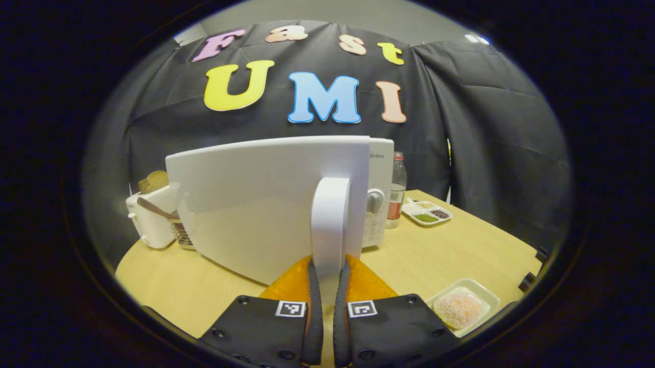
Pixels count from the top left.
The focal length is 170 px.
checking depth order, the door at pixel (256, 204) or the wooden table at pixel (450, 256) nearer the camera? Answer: The door, I think.
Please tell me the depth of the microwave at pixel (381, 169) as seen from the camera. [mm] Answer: Estimated at 287 mm.
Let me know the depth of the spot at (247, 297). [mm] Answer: Its depth is about 63 mm.
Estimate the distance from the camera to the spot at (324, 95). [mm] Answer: 689 mm from the camera.
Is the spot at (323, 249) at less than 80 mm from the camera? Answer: no
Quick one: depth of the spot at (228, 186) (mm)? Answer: Looks like 134 mm.
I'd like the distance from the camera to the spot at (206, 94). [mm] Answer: 479 mm or so.
